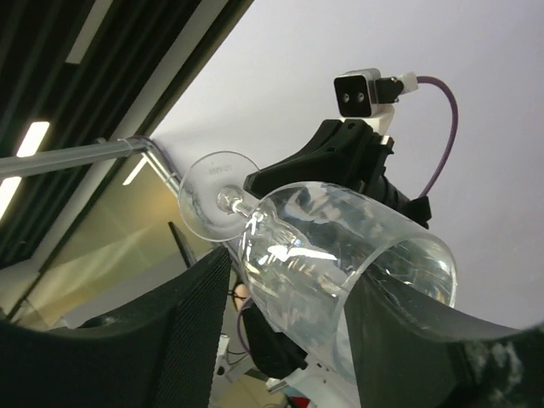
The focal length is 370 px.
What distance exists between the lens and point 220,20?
2439mm

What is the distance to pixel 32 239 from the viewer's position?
3.855m

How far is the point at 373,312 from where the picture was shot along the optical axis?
8.8cm

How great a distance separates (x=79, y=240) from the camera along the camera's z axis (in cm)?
385.9

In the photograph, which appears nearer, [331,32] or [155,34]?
[331,32]

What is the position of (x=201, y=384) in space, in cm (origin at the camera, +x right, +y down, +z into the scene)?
(-1.9, 4.9, 9.9)

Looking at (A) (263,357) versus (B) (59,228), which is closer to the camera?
(A) (263,357)

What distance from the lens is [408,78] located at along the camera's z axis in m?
0.351

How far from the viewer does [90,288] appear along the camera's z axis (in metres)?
3.981

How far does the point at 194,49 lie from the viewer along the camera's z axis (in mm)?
2552

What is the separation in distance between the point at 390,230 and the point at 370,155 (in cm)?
21.4

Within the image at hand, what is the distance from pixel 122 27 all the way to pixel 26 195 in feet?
5.946

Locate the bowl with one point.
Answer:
(331, 263)

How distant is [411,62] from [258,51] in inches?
12.37

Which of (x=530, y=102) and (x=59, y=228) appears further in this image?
(x=59, y=228)

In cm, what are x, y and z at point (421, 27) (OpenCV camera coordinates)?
(25.9, -30.6, 62.6)

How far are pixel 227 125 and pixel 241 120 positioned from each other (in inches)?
1.65

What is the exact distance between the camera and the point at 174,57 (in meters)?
2.614
